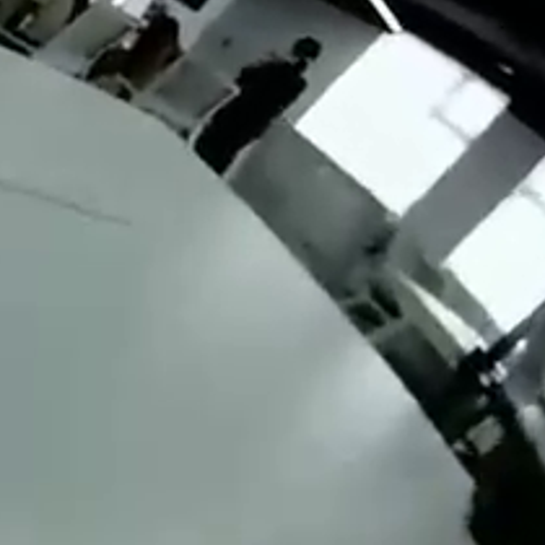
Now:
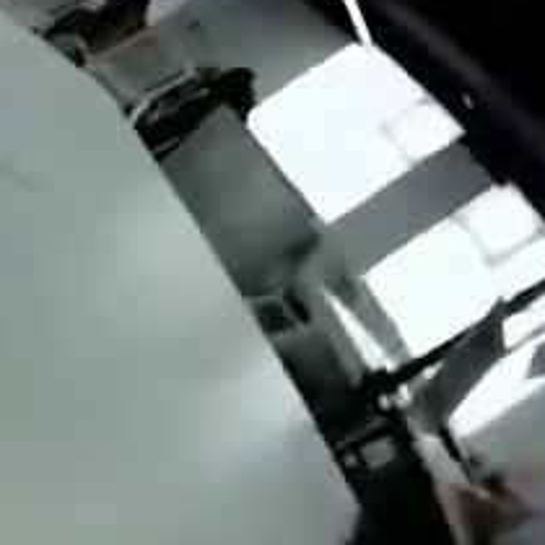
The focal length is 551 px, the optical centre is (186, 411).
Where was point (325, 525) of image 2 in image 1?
[444, 505]
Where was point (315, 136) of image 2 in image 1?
[369, 131]
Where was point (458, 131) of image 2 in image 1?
[504, 100]
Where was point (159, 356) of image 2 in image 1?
[264, 363]
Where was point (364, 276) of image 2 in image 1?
[445, 263]
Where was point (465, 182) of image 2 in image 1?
[524, 152]
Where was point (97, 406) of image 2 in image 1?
[215, 412]
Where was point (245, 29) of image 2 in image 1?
[277, 38]
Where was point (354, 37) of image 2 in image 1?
[384, 27]
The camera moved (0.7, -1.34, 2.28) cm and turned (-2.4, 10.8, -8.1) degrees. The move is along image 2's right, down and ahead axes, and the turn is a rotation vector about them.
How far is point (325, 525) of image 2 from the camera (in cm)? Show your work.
Same point in image 1: (444, 505)
Lens distortion: too large to triangulate
Depth ~ 56.1 cm
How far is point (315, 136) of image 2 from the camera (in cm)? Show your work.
Same point in image 1: (369, 131)
Lens distortion: too large to triangulate
Depth ~ 469.1 cm
